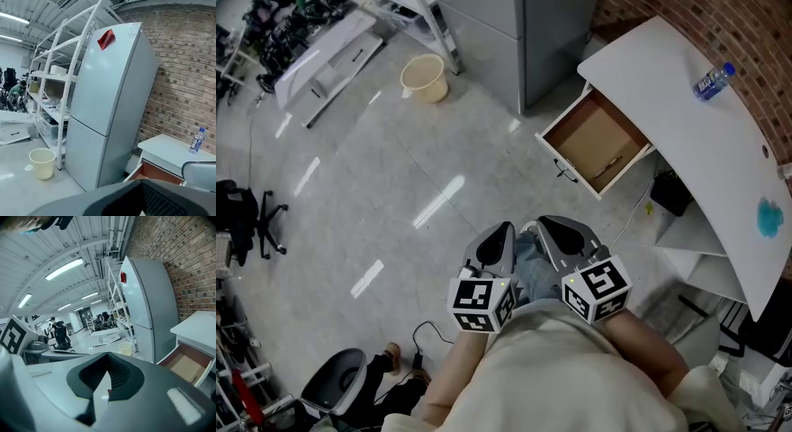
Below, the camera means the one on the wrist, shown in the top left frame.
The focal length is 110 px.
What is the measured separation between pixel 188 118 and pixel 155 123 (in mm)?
360

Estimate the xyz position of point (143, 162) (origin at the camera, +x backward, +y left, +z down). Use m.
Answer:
(-0.602, -0.217, 0.351)

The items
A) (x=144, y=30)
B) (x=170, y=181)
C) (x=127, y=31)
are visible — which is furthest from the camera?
(x=144, y=30)

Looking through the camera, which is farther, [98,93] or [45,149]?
[45,149]

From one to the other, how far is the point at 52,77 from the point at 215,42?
190.1 cm

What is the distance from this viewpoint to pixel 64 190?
880 mm

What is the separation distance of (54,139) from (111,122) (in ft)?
3.020

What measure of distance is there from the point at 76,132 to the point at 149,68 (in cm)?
88.7

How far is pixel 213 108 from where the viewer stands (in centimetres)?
69.2

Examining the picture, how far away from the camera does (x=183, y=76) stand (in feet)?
3.032

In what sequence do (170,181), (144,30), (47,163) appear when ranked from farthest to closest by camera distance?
(144,30)
(47,163)
(170,181)

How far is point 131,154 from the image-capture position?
1.209 metres

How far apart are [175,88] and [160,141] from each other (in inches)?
24.70

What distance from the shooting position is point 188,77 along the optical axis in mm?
893

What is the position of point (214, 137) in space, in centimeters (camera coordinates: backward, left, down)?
(-64.4, -97.0, 23.3)

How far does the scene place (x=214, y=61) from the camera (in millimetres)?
712

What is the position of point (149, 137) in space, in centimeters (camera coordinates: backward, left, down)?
(-110.2, -46.1, 32.2)

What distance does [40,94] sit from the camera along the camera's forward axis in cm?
169.8

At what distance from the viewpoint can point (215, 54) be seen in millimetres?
707

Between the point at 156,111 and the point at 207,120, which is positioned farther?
the point at 156,111

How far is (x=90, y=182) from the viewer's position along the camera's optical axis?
83.5 cm

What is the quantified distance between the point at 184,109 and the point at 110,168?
945 mm

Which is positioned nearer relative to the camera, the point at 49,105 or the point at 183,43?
the point at 183,43
